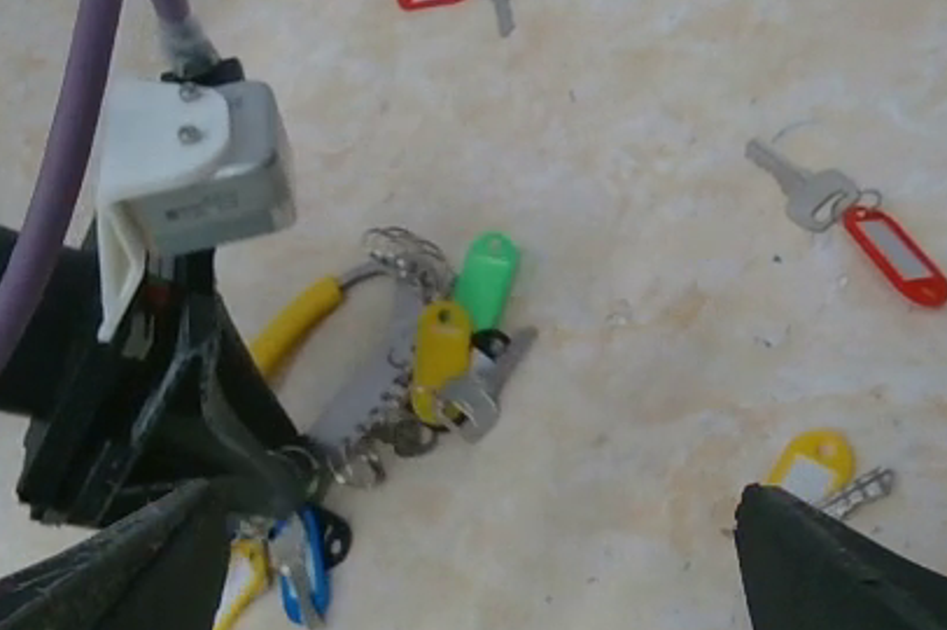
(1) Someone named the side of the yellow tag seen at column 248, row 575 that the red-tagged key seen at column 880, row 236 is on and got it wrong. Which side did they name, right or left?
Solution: left
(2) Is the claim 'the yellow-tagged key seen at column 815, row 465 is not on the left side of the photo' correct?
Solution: yes
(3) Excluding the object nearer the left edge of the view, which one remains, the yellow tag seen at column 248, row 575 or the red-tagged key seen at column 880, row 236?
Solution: the red-tagged key
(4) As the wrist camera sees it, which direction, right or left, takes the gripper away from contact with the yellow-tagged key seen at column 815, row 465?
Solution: left
